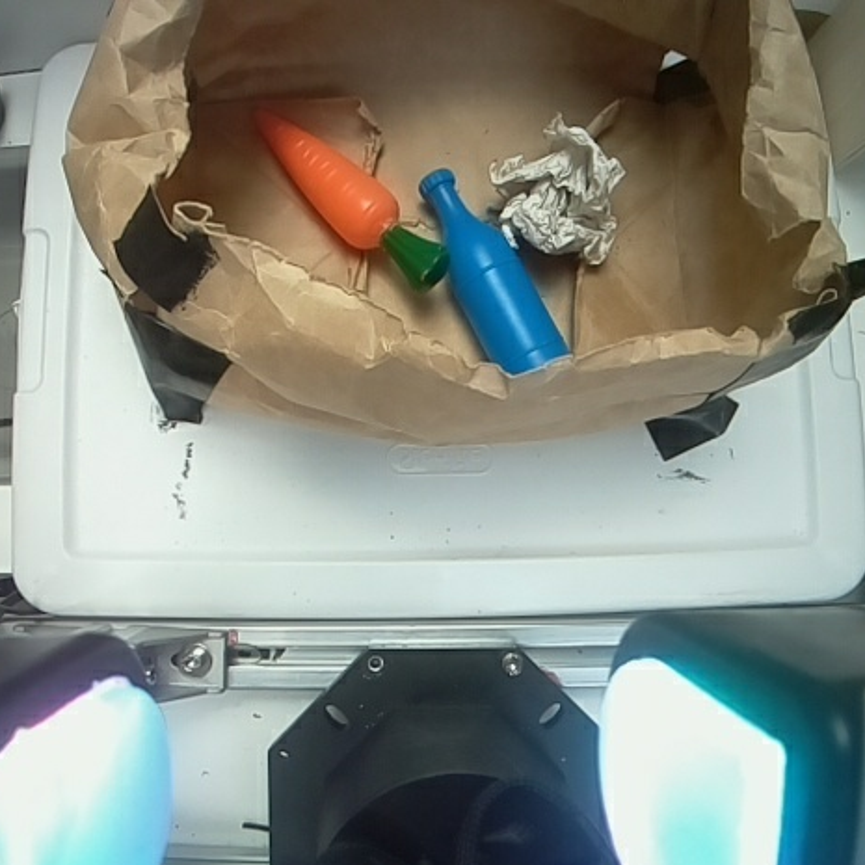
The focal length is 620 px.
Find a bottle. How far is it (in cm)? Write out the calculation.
Position in the image: (492, 278)
Edges: (453, 290), (517, 254)
Size in the image = √((517 - 453)² + (290 - 254)²) = 73 px
Actual size ≈ 3.1 cm
Distance = focal length × actual size / size in the image = 620 × 3.1 / 73 = 26.3 cm
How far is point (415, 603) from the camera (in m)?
0.277
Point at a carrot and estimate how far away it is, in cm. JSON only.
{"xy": [328, 177], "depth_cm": 27.1}
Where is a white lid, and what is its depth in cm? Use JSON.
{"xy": [449, 512], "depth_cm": 28.1}
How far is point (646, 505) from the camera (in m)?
0.279
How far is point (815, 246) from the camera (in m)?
0.181
